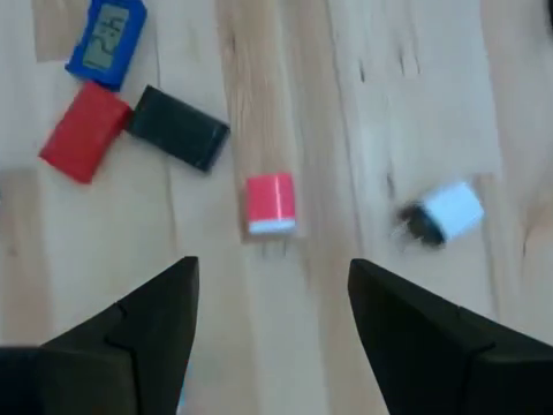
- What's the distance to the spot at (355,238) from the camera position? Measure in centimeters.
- approximately 25.6 centimeters
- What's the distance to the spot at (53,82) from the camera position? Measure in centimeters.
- approximately 25.6 centimeters
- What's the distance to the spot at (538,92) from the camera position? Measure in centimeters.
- approximately 26.4 centimeters
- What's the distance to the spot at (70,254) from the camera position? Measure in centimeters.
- approximately 25.0 centimeters
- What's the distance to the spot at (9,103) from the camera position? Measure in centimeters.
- approximately 25.4 centimeters
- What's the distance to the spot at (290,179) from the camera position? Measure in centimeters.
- approximately 23.2 centimeters
